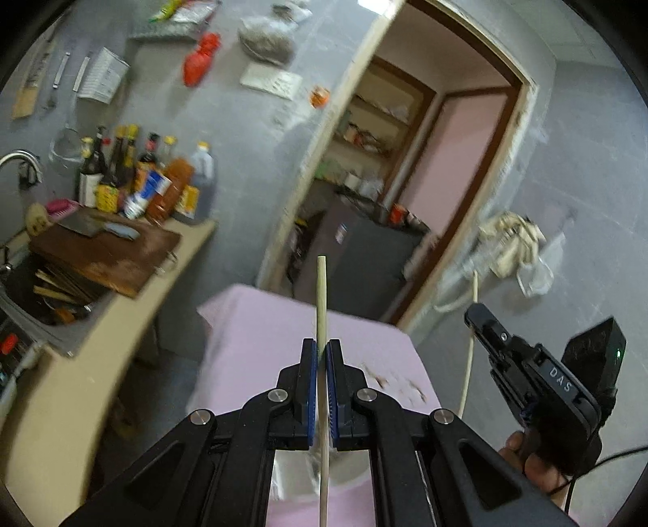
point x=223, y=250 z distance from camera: 852 mm
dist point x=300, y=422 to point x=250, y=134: 801 mm
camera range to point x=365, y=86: 1621 mm
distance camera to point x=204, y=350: 1092 mm
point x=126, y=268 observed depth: 386 mm
